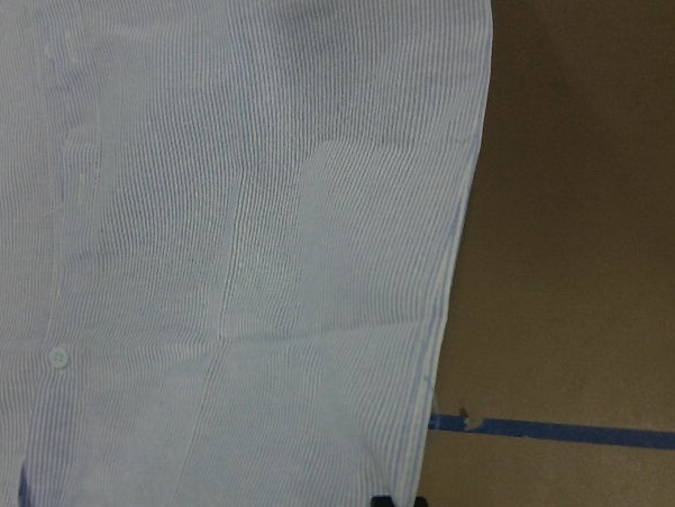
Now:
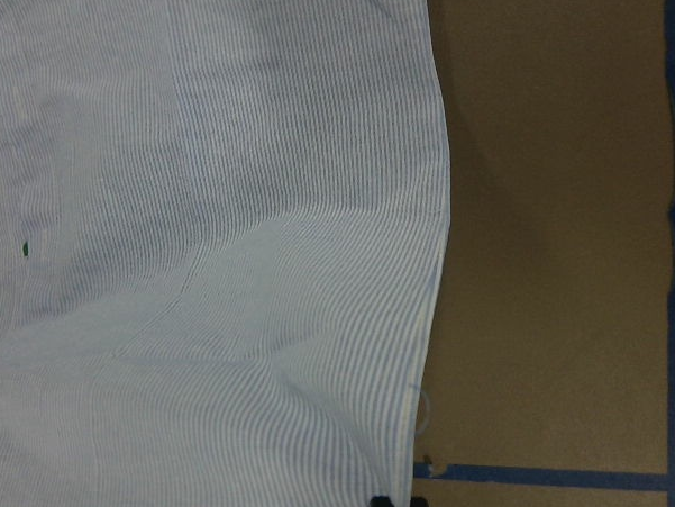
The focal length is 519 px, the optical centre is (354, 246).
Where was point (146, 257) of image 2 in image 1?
[189, 203]
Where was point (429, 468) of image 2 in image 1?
[465, 421]
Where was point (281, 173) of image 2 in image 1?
[330, 121]
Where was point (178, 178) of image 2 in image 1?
[226, 123]
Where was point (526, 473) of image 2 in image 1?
[563, 431]
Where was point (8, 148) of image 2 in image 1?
[56, 91]
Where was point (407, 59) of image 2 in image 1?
[464, 7]
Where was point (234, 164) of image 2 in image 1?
[283, 111]
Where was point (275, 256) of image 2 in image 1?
[321, 203]
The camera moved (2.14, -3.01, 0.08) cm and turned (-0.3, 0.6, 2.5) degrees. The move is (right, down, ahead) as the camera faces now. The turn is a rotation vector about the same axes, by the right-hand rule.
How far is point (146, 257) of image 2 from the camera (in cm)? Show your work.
In image 1: (189, 203)
Lens distortion: small
Corrected for the turn = (189, 203) rotated by (0.3, -0.6, -2.5) degrees = (181, 207)
Parallax in y = 207 - 257 = -50 px
Pixels from centre = 207 - 246 = -39 px
Depth = (focal length * move down - pixels from centre * move ahead) / parallax = (519 * (-3.01) - (-39) * 0.08) / (-50) = (-1562.19 - (-3.12)) / (-50) = -1559.07 / (-50) = 31.2 cm
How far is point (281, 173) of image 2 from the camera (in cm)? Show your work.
In image 1: (330, 121)
Lens distortion: small
Corrected for the turn = (330, 121) rotated by (0.3, -0.6, -2.5) degrees = (319, 119)
Parallax in y = 119 - 173 = -54 px
Pixels from centre = 119 - 246 = -127 px
Depth = (focal length * move down - pixels from centre * move ahead) / parallax = (519 * (-3.01) - (-127) * 0.08) / (-54) = (-1562.19 - (-10.16)) / (-54) = -1552.03 / (-54) = 28.7 cm
